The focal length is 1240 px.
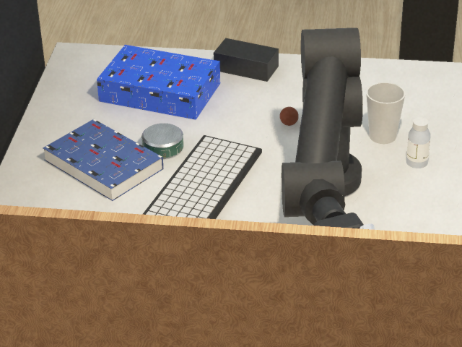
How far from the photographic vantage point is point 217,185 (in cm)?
241.5

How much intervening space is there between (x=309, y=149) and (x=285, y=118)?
38.9 cm

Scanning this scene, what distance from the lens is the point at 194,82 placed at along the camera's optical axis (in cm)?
263.8

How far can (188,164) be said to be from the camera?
8.109ft

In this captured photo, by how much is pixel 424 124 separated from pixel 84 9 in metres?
2.415

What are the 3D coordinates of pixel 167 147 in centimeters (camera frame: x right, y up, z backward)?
(-12.9, 5.2, -249.8)

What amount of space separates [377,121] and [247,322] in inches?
31.89

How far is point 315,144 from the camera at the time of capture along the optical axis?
7.223 feet

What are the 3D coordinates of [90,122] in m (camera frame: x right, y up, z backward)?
(-0.292, 0.106, -2.573)

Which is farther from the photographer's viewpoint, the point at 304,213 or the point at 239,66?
the point at 239,66

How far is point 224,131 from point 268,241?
2.928 ft

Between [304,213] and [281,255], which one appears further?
[304,213]

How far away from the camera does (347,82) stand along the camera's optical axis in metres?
2.306

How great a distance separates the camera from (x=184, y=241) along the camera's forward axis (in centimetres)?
174.0

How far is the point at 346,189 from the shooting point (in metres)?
2.394

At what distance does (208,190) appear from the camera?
7.882 feet

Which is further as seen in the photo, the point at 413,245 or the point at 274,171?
the point at 274,171

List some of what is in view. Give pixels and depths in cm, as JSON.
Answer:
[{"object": "book", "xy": [103, 159], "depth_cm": 246.7}, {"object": "cup", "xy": [384, 110], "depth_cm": 248.5}]
